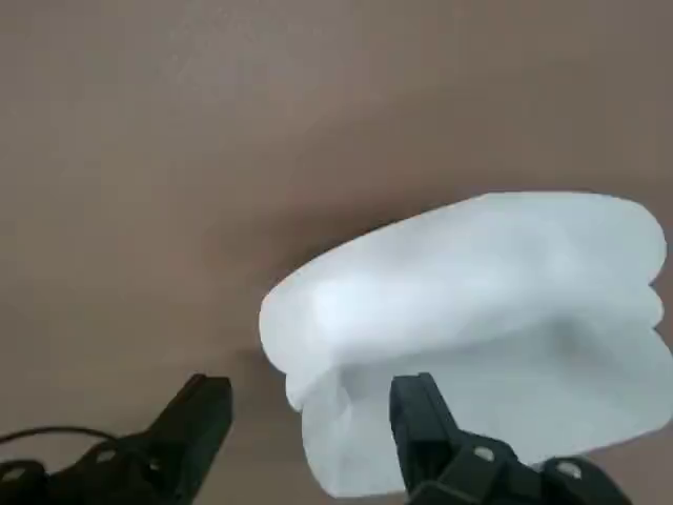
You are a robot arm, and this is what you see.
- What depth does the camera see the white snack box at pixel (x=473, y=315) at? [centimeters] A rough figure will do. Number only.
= 18
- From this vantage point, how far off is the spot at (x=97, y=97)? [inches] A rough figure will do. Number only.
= 6
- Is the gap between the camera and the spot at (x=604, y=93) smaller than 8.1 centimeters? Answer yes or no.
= No.
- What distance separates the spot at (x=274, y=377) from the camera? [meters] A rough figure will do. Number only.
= 0.20
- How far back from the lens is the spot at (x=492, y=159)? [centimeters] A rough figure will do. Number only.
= 17
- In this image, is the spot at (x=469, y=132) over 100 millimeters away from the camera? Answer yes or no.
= Yes.
